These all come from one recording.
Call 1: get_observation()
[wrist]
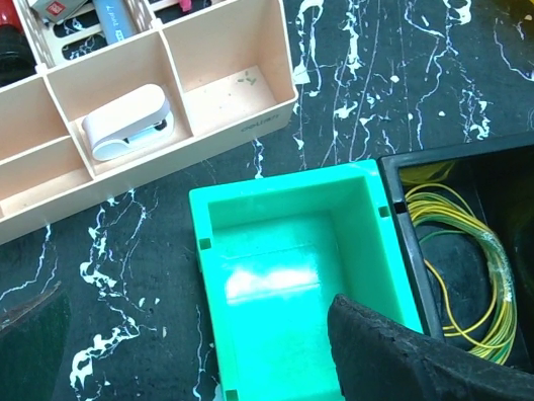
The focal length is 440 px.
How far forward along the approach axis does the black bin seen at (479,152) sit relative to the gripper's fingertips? 13.9 centimetres
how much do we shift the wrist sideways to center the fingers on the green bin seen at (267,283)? Right: 5.2 centimetres
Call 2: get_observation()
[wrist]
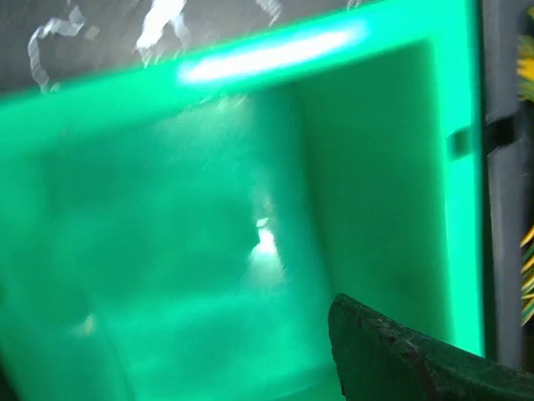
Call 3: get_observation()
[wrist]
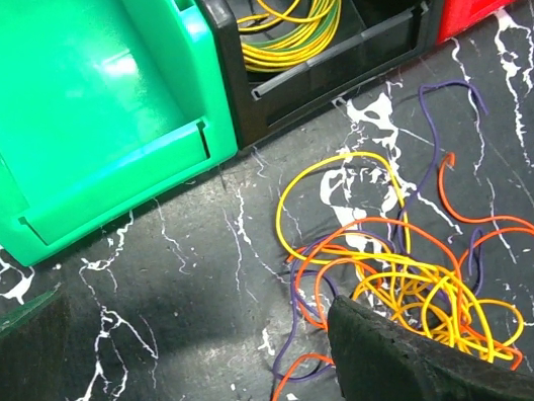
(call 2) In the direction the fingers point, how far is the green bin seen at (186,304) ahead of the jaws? 1.8 centimetres
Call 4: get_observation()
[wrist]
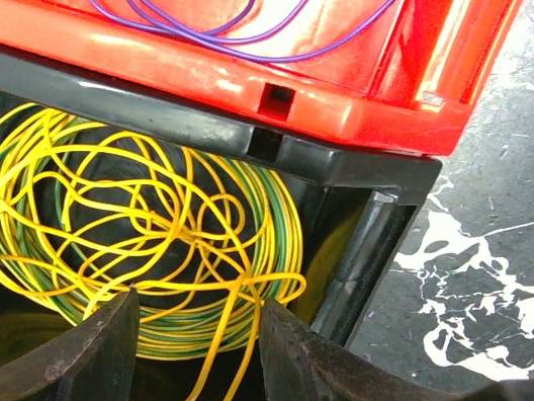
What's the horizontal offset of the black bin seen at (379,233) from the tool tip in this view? Right: 5.8 centimetres
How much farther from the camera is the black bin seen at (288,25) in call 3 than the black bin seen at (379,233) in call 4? 10.7 centimetres
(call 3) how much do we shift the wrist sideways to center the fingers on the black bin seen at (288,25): Right: 5.1 centimetres
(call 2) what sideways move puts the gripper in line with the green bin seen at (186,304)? Left: 0.4 centimetres
